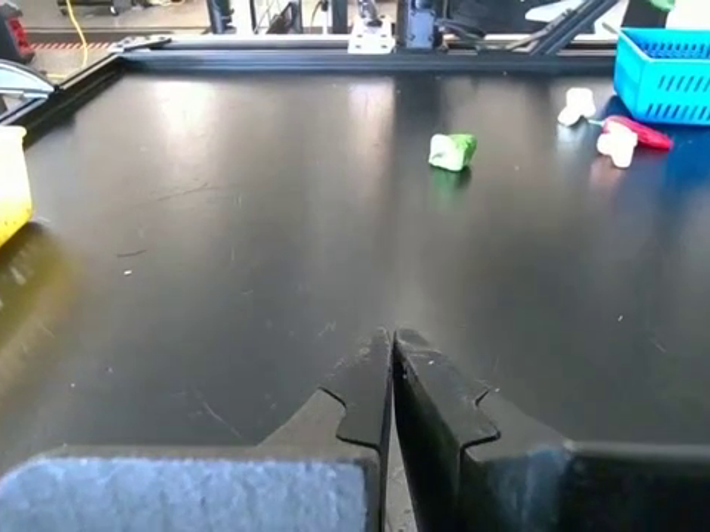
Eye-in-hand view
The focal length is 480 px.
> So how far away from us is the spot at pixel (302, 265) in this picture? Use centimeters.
approx. 26.4 centimeters
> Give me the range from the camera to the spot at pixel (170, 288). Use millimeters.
approx. 250 millimeters
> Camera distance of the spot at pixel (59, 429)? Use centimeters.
approx. 18.3 centimeters
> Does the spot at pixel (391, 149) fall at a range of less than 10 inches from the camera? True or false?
false
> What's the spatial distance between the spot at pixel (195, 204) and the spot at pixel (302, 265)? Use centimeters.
approx. 10.3 centimeters
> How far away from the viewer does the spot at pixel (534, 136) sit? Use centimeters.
approx. 39.6 centimeters
